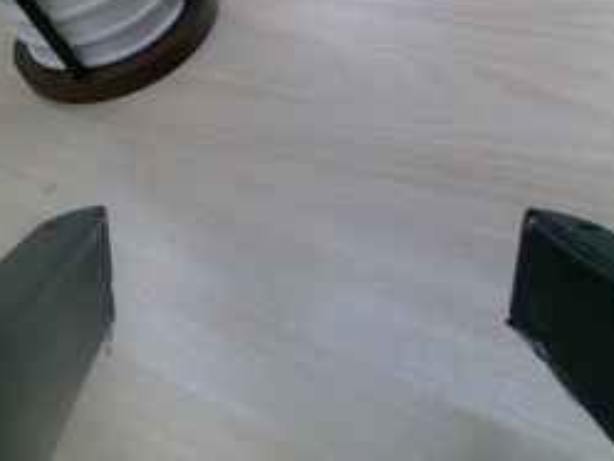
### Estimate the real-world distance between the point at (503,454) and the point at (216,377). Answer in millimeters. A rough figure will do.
79mm

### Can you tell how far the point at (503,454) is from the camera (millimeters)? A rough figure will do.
137mm

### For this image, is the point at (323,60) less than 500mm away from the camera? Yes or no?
yes

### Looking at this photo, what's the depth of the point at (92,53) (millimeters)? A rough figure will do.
228mm

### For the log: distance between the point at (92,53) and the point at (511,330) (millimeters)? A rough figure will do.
199mm

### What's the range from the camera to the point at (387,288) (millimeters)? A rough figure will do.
166mm

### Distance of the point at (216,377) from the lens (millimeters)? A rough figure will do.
160mm

